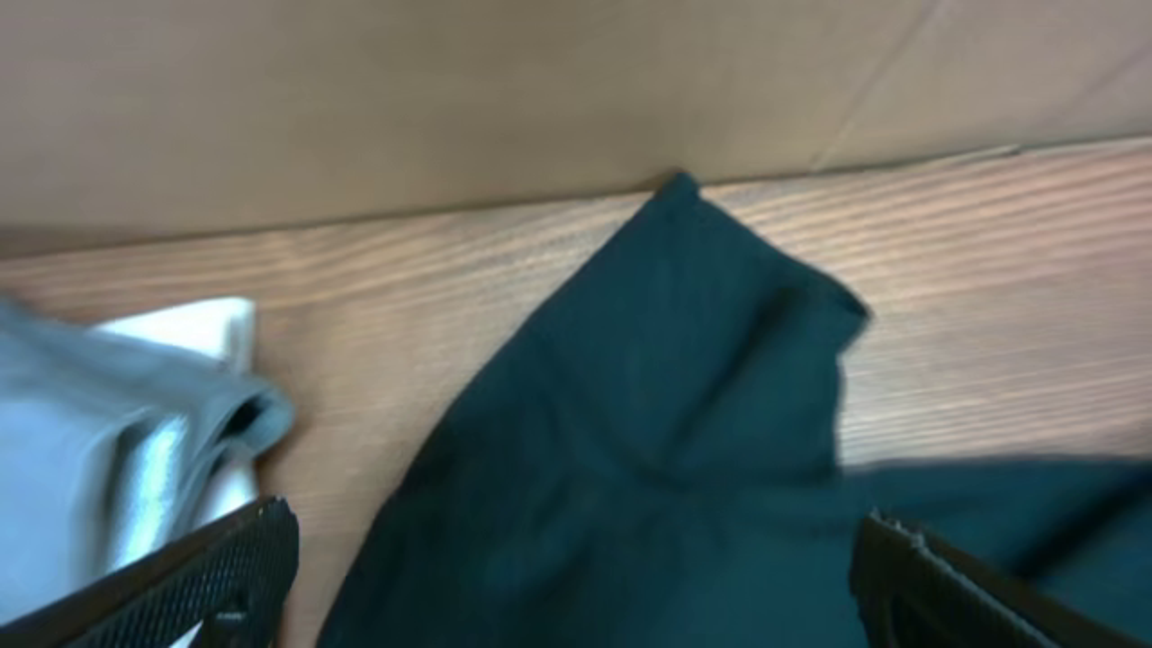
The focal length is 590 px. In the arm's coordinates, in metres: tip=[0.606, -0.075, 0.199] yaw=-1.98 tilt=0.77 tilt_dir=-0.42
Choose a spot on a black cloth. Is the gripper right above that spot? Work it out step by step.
Black cloth: at (625, 506)
Where the gripper would land: (569, 520)
Gap right in the image ≈ 0.026 m
Gap up in the image ≈ 0.007 m
Image right, in the arm's axes = (cos(yaw), sin(yaw)) = (cos(-1.98), sin(-1.98)) = (-0.398, -0.917)
Image up, in the arm's axes = (-sin(yaw), cos(yaw)) = (0.917, -0.398)
Move = gap right * image right + gap up * image up = 0.026 * (-0.398, -0.917) + 0.007 * (0.917, -0.398) = (-0.004, -0.027) m
Goal = tip + move = (0.606, -0.075) + (-0.004, -0.027) = (0.602, -0.102) m
Distance to move = sqrt((-0.004)^2 + (-0.027)^2) = 0.027 m
Lined up (within 0.02 m)? 0.027 >= 0.02, so no
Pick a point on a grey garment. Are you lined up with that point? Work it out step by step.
Grey garment: at (126, 413)
Where the gripper would land: (569, 520)
Gap right in the image ≈ -0.140 m
Gap up in the image ≈ 0.032 m
Image right, in the arm's axes = (cos(yaw), sin(yaw)) = (cos(-1.98), sin(-1.98)) = (-0.398, -0.917)
Image up, in the arm's axes = (-sin(yaw), cos(yaw)) = (0.917, -0.398)
Move = gap right * image right + gap up * image up = -0.140 * (-0.398, -0.917) + 0.032 * (0.917, -0.398) = (0.085, 0.116) m
Goal = tip + move = (0.606, -0.075) + (0.085, 0.116) = (0.691, 0.041) m
Distance to move = sqrt(0.085^2 + 0.116^2) = 0.144 m
Lined up (within 0.02 m)? 0.144 >= 0.02, so no
